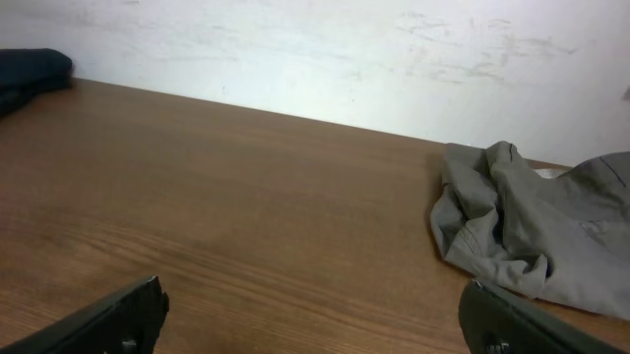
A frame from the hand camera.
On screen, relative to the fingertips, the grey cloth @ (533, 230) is higher.
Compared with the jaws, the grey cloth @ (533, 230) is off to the right.
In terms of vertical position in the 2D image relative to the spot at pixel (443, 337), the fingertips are further up.
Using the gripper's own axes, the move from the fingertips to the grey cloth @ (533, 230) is 21.2 cm to the right, 10.4 cm down and 18.6 cm forward.
